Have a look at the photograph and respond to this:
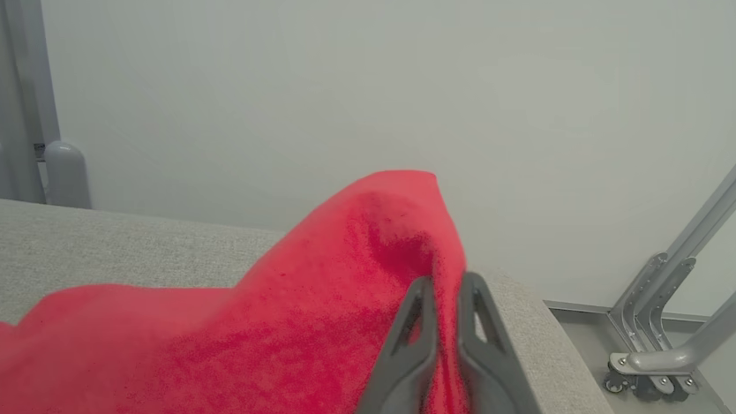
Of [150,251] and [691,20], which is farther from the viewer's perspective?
[691,20]

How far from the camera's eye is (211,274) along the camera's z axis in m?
0.272

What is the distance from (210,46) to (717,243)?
2.822 feet

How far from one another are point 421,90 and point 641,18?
289 millimetres

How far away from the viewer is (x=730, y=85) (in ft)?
1.833

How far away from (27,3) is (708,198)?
37.52 inches

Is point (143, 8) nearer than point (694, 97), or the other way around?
point (143, 8)

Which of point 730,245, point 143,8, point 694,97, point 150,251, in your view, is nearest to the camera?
point 150,251

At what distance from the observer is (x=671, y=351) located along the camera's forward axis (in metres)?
0.711

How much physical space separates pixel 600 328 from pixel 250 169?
74.2 centimetres

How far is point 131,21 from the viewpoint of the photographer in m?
0.514

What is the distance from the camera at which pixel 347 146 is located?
59.9 cm

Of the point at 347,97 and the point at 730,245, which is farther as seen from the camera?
the point at 730,245

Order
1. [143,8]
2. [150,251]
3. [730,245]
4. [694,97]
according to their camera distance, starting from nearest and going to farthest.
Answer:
[150,251] < [143,8] < [694,97] < [730,245]

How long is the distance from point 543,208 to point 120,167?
1.935 feet

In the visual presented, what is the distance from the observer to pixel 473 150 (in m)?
0.607

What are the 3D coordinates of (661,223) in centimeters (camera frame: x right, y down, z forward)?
(51.4, 2.6, 69.7)

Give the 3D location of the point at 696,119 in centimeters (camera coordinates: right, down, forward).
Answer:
(48.5, -13.4, 58.9)

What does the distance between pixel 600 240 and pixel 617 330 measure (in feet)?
0.790

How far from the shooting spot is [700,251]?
707mm

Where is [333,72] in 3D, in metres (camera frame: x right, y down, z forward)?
(-0.039, -0.157, 0.546)

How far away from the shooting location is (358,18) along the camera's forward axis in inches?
20.24

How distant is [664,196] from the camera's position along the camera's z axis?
0.664 m
